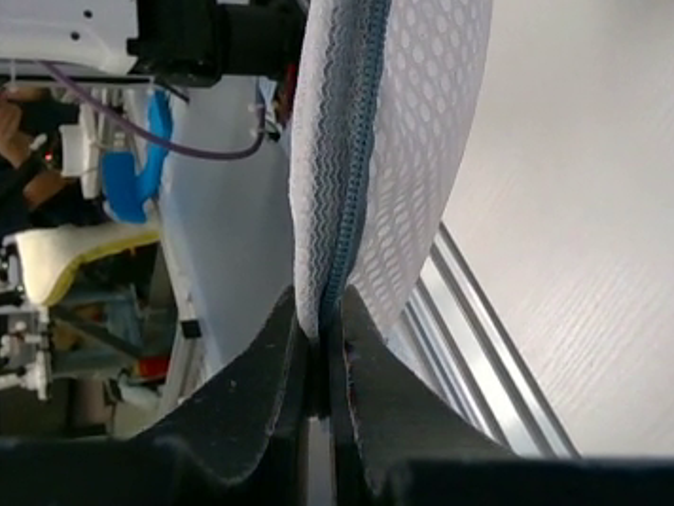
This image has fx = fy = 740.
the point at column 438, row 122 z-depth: 138 millimeters.
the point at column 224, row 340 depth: 934 millimeters.
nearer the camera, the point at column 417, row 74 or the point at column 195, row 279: The point at column 417, row 74.
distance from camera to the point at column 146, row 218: 1227 millimeters.
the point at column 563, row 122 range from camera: 364 millimeters.
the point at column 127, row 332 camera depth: 3852 millimeters.
